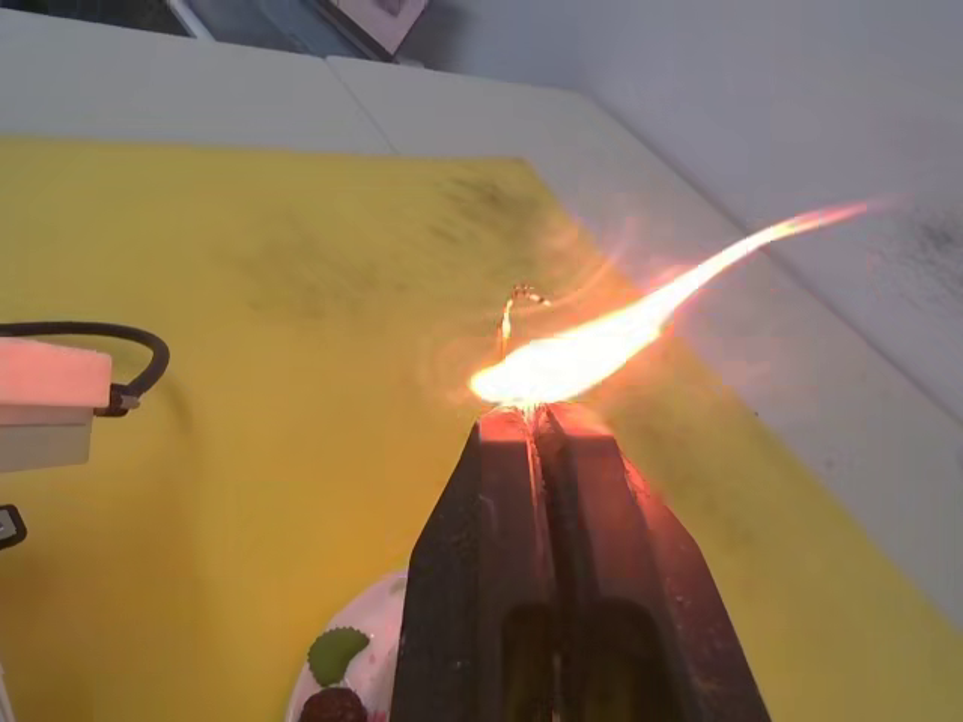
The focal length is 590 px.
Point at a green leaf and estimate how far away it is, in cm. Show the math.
Position in the image: (339, 646)
Edges: (316, 641), (348, 664)
Span in pixels = √((348 − 316)² + (664 − 641)²) = 39 px
Actual span ≈ 1.3 cm
Depth = focal length × actual span / span in pixels = 590 × 1.3 / 39 = 19.7 cm
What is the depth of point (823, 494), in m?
0.355
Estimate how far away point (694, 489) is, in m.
0.317
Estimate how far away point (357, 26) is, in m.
0.999
